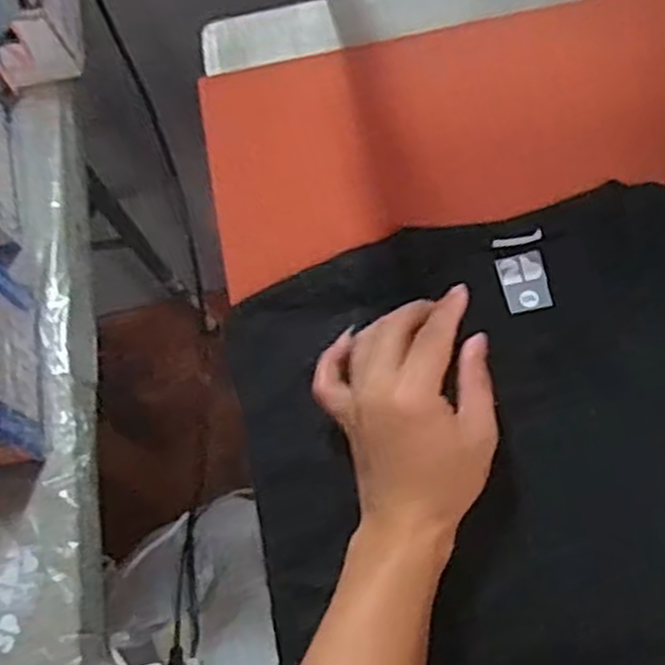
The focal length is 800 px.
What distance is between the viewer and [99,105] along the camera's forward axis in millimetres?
1040

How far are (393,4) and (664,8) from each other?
21.5 cm

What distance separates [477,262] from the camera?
20.89 inches

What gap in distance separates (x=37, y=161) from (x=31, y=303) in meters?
0.170

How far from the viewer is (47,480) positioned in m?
0.691

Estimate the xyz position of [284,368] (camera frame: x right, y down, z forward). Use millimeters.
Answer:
(-27, 26, 541)

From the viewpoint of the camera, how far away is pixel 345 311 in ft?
1.814

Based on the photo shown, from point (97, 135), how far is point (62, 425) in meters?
0.470

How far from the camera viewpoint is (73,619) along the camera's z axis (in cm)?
64.3

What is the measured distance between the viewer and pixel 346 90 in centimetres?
61.7

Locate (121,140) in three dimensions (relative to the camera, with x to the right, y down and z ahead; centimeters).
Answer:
(-24.6, -23.0, 107.9)

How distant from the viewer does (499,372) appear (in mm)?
498

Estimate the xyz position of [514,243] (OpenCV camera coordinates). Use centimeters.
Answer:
(12.2, -5.7, 51.9)

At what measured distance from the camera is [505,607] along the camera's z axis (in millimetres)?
457

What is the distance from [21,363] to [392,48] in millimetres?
390

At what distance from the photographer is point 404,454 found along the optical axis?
0.422 m
